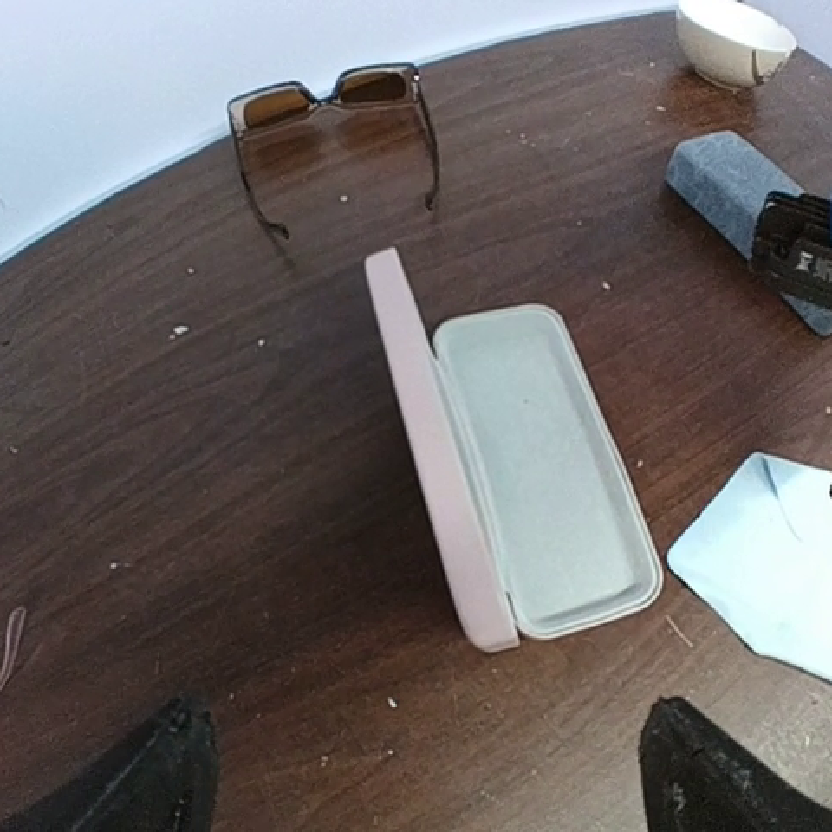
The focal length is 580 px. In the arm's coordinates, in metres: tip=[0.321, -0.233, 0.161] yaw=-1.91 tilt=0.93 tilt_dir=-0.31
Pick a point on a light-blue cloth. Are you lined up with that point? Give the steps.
Light-blue cloth: pixel (820, 585)
Spot straight below the gripper: (442, 731)
Gap right in the image ≈ 0.190 m
Gap up in the image ≈ 0.051 m
Image right, in the arm's axes = (cos(yaw), sin(yaw)) = (cos(-1.91), sin(-1.91)) = (-0.333, -0.943)
Image up, in the arm's axes = (-sin(yaw), cos(yaw)) = (0.943, -0.333)
Move = gap right × image right + gap up × image up = 0.190 × (-0.333, -0.943) + 0.051 × (0.943, -0.333) = (-0.015, -0.196) m
Target = tip + move = (0.321, -0.233) + (-0.015, -0.196) = (0.306, -0.429) m
Distance to move = √((-0.015)² + (-0.196)²) = 0.197 m
Lined up (within 0.02 m)? 0.197 ≥ 0.02, so no
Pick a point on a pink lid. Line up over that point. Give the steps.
Pink lid: pixel (479, 593)
Spot straight below the gripper: (442, 731)
Gap right in the image ≈ 0.013 m
Gap up in the image ≈ 0.043 m
Image right, in the arm's axes = (cos(yaw), sin(yaw)) = (cos(-1.91), sin(-1.91)) = (-0.333, -0.943)
Image up, in the arm's axes = (-sin(yaw), cos(yaw)) = (0.943, -0.333)
Move = gap right × image right + gap up × image up = 0.013 × (-0.333, -0.943) + 0.043 × (0.943, -0.333) = (0.036, -0.027) m
Target = tip + move = (0.321, -0.233) + (0.036, -0.027) = (0.357, -0.260) m
Distance to move = √(0.036² + (-0.027)²) = 0.045 m
Lined up before moving (within 0.02 m)? 0.045 ≥ 0.02, so no
